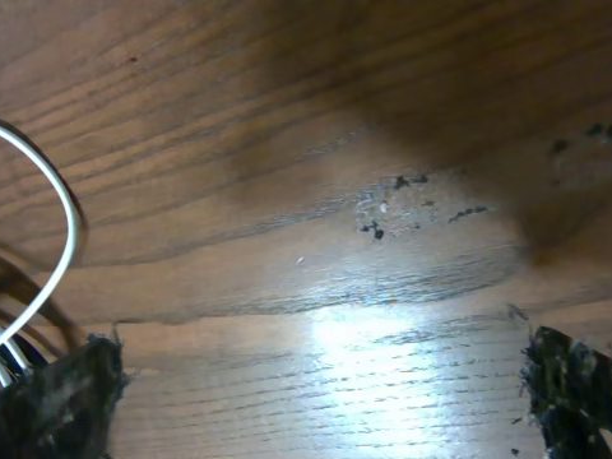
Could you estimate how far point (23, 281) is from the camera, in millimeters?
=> I'd estimate 177 mm.
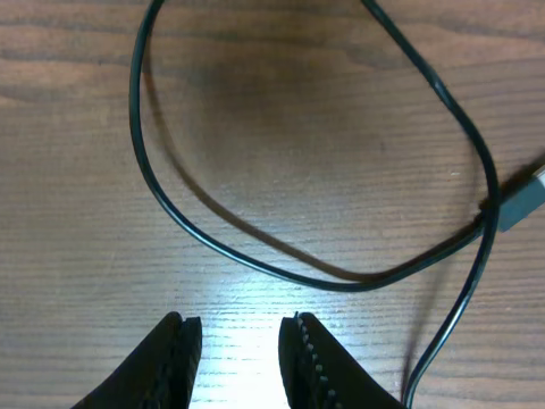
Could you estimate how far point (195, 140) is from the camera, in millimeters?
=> I'd estimate 181 mm.
